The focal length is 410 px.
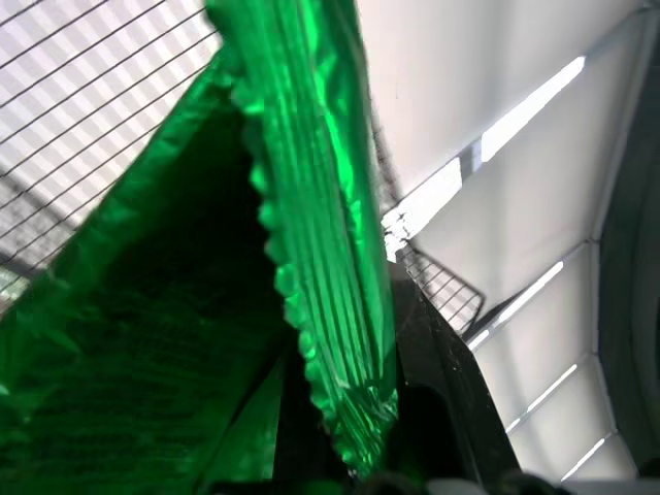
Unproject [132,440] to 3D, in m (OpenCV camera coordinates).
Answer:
(-0.040, 0.039, 0.082)

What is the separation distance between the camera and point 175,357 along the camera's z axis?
0.083 m

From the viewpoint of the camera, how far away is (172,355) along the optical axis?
0.270 ft

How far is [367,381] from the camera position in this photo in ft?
0.186

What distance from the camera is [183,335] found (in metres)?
0.082

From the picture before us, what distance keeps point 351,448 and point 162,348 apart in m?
0.044

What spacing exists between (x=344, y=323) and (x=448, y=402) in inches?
0.67

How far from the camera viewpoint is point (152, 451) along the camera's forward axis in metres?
0.086

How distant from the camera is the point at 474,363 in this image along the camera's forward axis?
64 mm

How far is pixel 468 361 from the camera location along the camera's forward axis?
6.3 centimetres

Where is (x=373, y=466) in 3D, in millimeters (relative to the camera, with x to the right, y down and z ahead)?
(6, 30, 56)

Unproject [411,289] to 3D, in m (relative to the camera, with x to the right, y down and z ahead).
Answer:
(0.014, 0.007, 0.071)

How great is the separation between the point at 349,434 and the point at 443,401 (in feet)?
0.046

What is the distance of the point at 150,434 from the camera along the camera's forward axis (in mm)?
85

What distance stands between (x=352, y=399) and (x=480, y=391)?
0.019 metres

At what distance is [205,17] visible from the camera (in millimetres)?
40
